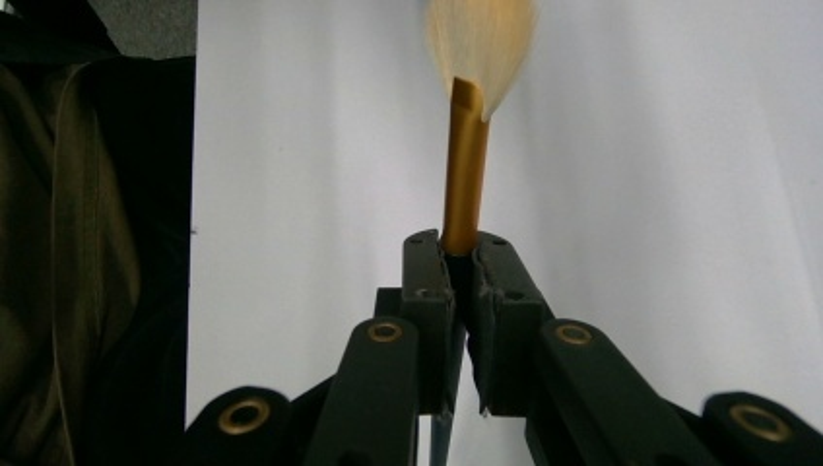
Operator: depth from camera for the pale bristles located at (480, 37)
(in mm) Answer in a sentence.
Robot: The picture puts the pale bristles located at (480, 37) at a depth of 81 millimeters.
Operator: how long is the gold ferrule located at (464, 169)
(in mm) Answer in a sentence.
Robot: The maximum extent of the gold ferrule located at (464, 169) is roughly 39 millimeters.
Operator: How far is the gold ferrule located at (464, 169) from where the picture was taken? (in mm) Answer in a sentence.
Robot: The gold ferrule located at (464, 169) is at a depth of 90 millimeters.
